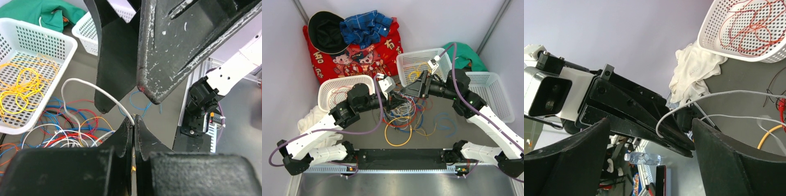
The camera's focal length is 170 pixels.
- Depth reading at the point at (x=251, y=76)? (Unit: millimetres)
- About 697mm
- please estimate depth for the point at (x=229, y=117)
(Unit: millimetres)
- About 583mm
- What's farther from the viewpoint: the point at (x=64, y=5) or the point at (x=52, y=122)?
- The point at (x=64, y=5)
